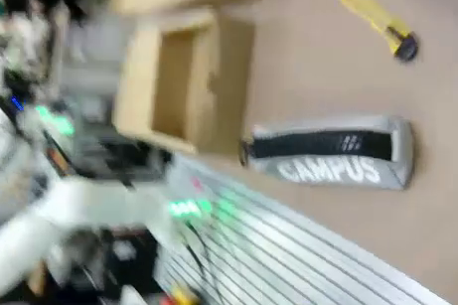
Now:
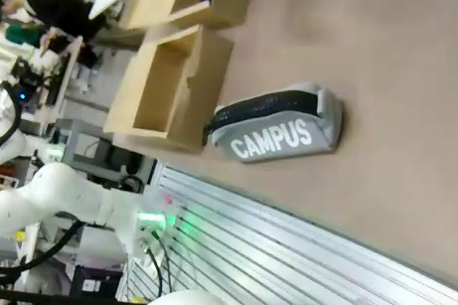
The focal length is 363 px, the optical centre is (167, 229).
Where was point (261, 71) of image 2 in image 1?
[299, 67]
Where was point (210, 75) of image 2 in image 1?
[234, 70]
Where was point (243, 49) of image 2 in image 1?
[271, 37]
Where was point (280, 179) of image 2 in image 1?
[339, 210]
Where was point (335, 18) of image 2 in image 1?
[386, 3]
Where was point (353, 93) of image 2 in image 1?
[420, 112]
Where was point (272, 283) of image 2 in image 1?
[330, 290]
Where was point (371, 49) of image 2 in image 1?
[438, 53]
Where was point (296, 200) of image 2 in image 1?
[359, 237]
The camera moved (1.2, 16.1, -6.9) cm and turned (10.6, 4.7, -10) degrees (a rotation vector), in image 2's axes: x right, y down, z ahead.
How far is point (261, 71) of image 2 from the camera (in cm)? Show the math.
In image 1: (299, 67)
Lens distortion: too large to triangulate
Estimated depth ≈ 55.5 cm
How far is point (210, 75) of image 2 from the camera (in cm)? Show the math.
In image 1: (234, 70)
Lens distortion: too large to triangulate
Estimated depth ≈ 64.3 cm
